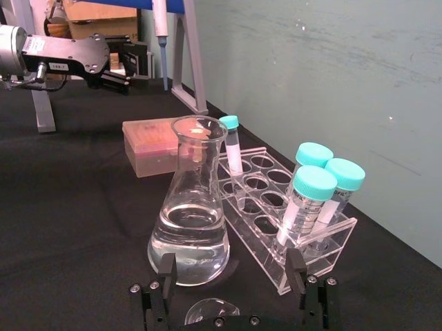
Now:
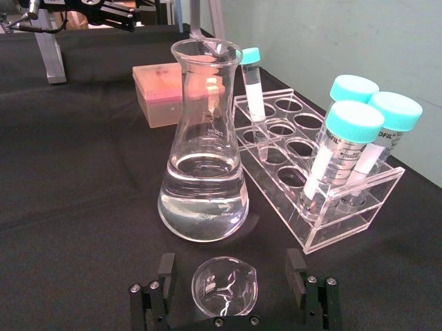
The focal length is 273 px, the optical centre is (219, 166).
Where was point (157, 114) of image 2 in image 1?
[144, 165]
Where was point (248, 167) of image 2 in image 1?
[228, 215]
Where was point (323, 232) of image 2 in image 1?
hidden
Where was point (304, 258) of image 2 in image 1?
[279, 299]
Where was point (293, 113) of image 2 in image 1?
[266, 169]
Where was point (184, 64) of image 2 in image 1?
[180, 137]
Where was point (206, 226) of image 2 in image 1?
[193, 271]
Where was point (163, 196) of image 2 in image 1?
[154, 242]
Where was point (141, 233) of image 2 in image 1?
[131, 278]
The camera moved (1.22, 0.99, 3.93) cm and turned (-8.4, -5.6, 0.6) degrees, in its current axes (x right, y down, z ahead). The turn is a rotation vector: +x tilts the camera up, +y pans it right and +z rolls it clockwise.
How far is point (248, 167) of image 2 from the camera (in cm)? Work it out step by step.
Match in image 1: (228, 215)
Lens distortion: small
Without the rotation = (228, 215) rotated by (8.4, 5.6, -0.6) degrees = (255, 174)
Shift in x = 255 − 248 = 7 px, too small to triangulate
Depth by eye ≈ 30.7 cm
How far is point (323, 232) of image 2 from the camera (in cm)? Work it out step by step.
Match in image 1: hidden, so can't triangulate
Depth by eye ≈ 23.9 cm
